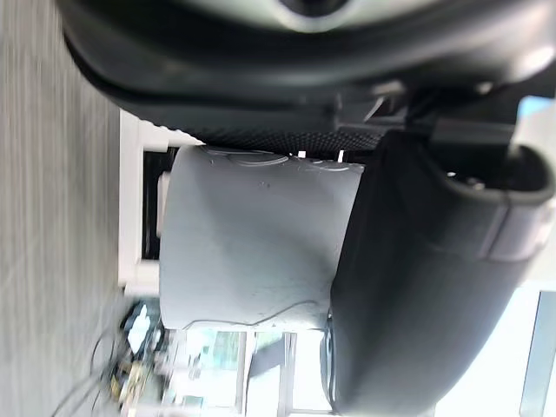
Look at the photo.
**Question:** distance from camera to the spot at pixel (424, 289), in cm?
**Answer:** About 4.8 cm.

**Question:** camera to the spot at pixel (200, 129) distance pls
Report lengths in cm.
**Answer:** Its depth is about 6.5 cm.

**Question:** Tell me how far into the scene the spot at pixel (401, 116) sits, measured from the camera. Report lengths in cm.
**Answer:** Maybe 5.1 cm.

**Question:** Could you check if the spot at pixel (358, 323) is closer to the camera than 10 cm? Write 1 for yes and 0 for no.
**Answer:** 1

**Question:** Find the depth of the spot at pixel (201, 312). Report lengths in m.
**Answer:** 0.082 m from the camera.

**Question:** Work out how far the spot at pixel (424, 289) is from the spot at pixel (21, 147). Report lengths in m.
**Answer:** About 0.969 m apart.

